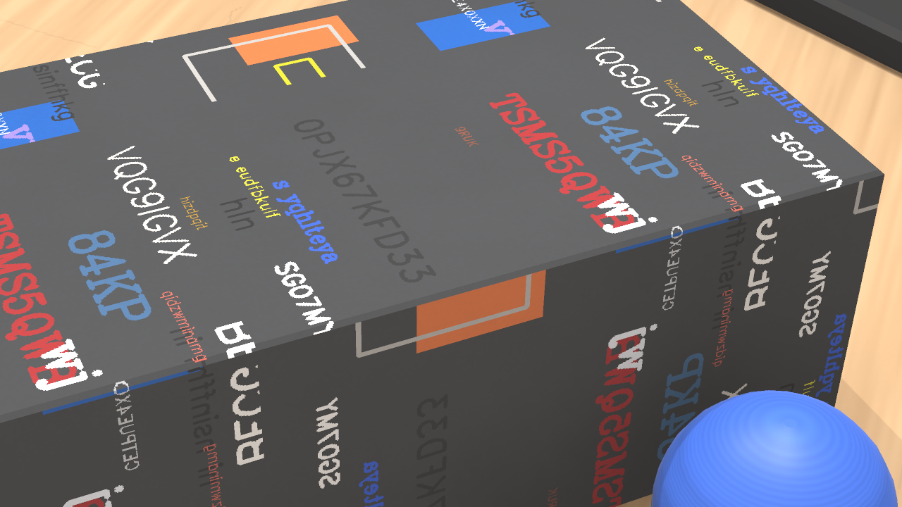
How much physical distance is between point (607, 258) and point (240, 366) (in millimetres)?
66

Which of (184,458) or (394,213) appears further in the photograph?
(394,213)

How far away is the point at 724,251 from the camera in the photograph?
0.293m

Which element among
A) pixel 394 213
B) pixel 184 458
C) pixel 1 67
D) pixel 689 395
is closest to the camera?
pixel 184 458

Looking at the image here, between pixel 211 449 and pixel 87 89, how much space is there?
0.086m

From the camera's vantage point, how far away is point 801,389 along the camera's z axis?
0.327m

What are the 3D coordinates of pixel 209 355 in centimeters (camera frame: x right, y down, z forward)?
(-3.7, 1.6, 25.7)

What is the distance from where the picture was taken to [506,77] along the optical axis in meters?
0.323

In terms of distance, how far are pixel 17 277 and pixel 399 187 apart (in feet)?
0.221

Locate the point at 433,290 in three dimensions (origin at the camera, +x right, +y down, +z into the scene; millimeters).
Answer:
(-3, 6, 270)

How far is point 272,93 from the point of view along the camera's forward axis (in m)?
0.317

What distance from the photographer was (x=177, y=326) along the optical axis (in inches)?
10.31

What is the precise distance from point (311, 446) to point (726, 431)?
0.070 meters

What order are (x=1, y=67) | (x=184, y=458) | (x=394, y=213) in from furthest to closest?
(x=1, y=67), (x=394, y=213), (x=184, y=458)

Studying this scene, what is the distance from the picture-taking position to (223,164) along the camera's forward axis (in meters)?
0.298

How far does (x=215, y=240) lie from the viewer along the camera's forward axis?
28.0 cm

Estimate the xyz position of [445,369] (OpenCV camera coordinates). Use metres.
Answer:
(-0.001, 0.019, 0.280)

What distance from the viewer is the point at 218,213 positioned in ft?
0.938

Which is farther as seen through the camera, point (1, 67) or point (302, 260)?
point (1, 67)

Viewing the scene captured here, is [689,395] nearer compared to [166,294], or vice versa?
[166,294]

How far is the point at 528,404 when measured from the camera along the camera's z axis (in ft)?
0.964

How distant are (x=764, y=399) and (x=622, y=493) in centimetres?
4.5

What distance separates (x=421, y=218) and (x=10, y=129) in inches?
3.16
